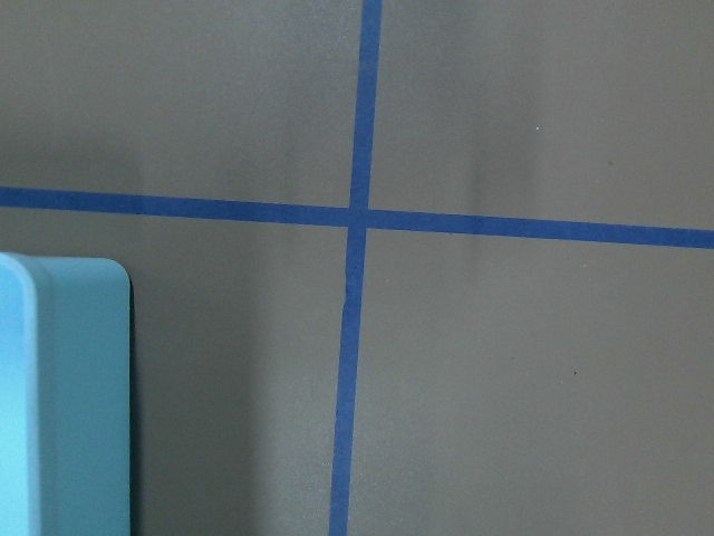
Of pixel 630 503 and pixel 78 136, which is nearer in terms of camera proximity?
pixel 78 136

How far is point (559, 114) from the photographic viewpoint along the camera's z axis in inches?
10.98

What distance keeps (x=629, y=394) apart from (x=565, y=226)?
0.10m

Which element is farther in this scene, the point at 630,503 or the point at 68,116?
the point at 630,503

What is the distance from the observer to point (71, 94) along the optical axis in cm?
26.6

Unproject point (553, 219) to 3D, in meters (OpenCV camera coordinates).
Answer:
(0.108, -0.026, 0.283)

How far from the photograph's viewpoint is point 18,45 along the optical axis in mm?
263

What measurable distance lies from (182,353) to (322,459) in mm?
97

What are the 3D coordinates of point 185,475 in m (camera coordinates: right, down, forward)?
(-0.095, 0.115, 0.284)

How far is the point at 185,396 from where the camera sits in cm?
28.1

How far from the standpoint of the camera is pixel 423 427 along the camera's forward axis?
11.34 inches

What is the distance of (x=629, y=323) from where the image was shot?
0.29 metres

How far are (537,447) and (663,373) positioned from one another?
8.3 centimetres

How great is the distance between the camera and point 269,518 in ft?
0.94

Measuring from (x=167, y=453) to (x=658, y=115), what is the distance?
327 mm

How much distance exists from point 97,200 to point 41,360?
12.1cm

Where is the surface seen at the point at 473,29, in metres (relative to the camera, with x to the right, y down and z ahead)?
(0.062, -0.126, 0.273)

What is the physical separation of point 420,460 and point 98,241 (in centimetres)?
21.2

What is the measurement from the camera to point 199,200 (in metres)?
0.27

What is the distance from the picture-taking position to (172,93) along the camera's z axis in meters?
0.27
